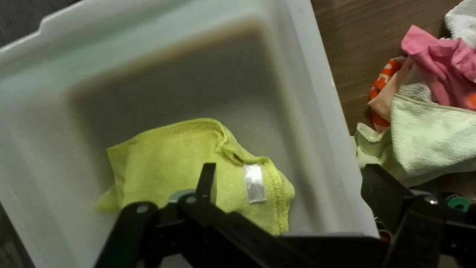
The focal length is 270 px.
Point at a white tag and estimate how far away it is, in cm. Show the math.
Location: (253, 172)
Edges: (251, 165), (257, 202)
Apparent size = sqrt((257 - 251)^2 + (202 - 165)^2) = 37 px
True size ≈ 3.5 cm
Distance = focal length * true size / apparent size = 270 * 3.5 / 37 = 25.5 cm
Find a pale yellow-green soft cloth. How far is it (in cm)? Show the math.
Location: (157, 160)
Edges: (109, 157), (290, 183)
Apparent size = sqrt((290 - 109)^2 + (183 - 157)^2) = 183 px
True size ≈ 18.0 cm
Distance = focal length * true size / apparent size = 270 * 18.0 / 183 = 26.6 cm
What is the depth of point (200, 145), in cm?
26.4
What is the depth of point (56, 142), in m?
0.269
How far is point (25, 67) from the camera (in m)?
0.205
